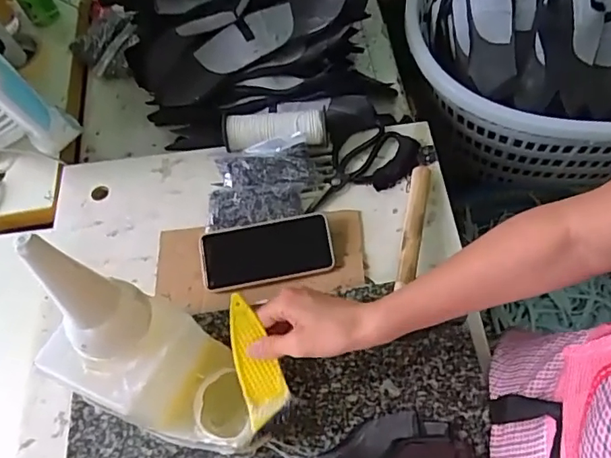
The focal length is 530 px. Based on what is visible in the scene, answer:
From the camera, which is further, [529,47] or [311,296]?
[529,47]

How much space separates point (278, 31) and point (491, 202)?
709 millimetres

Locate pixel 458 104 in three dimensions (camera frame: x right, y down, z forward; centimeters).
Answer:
(24.9, -20.1, 82.6)

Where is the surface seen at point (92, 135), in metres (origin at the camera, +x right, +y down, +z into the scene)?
(-0.327, -0.150, 0.870)

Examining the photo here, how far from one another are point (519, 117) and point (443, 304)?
0.439m

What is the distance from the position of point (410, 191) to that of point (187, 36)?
38.2cm

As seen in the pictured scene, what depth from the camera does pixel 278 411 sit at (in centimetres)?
51.8

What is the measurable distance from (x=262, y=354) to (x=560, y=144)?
0.607 m

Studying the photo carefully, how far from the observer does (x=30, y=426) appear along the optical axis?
24.92 inches

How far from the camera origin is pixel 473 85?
81.0 cm

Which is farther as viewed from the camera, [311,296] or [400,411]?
[400,411]

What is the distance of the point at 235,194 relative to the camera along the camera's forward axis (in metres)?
0.710

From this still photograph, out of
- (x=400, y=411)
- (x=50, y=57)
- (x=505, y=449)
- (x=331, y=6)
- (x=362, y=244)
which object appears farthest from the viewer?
(x=50, y=57)

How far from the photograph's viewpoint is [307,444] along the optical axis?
1.864ft

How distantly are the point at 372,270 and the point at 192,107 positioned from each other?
1.203 ft

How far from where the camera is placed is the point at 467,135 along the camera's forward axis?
91.7cm

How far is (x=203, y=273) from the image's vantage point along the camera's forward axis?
686 millimetres

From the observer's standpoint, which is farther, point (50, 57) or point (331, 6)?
point (50, 57)

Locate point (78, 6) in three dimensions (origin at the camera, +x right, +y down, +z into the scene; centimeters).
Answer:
(-40.0, -40.3, 99.1)

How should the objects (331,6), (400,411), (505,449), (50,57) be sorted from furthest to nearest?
(50,57)
(331,6)
(400,411)
(505,449)

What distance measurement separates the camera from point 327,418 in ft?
1.905

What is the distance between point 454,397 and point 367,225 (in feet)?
0.795

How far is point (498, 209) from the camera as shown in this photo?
1.275 m
